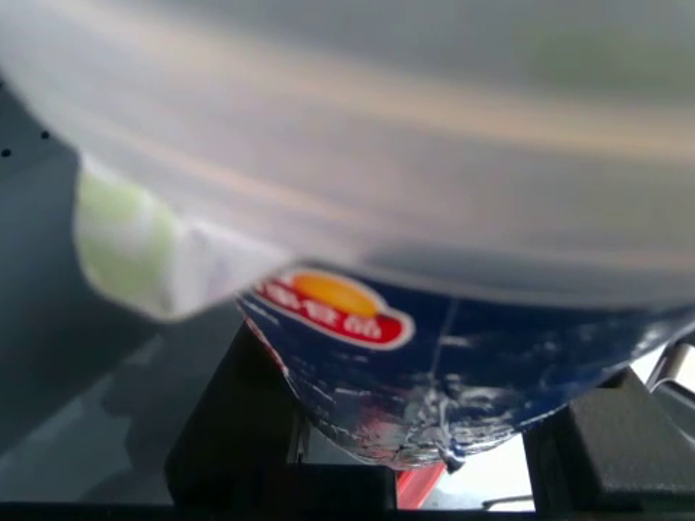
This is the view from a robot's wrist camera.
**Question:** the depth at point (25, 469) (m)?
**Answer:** About 0.202 m.

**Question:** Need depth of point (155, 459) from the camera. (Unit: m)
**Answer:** About 0.213 m.

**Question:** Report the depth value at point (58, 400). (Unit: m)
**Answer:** About 0.219 m.

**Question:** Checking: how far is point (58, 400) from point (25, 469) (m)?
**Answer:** About 0.030 m.

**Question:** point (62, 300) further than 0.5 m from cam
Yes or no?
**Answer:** No.

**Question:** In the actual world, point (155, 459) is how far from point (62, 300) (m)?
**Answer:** About 0.094 m.

